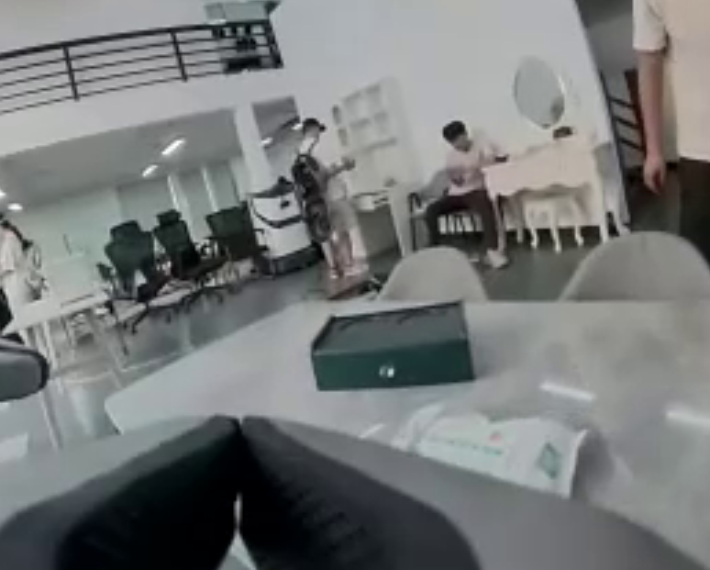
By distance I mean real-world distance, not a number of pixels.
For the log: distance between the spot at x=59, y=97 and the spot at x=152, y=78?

Looks like 53.8 inches.

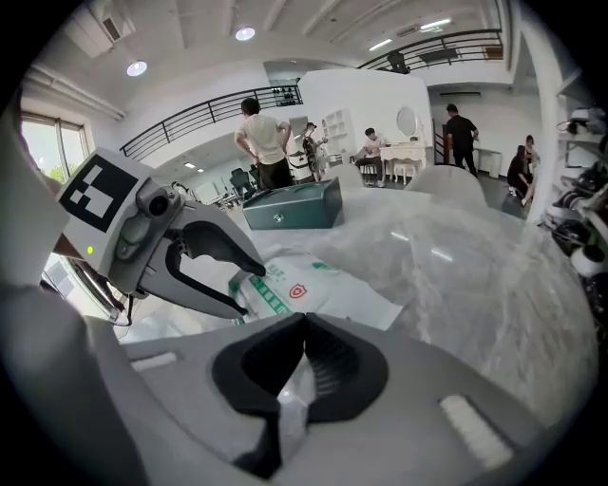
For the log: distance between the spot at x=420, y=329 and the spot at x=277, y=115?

Looks like 243.2 inches.

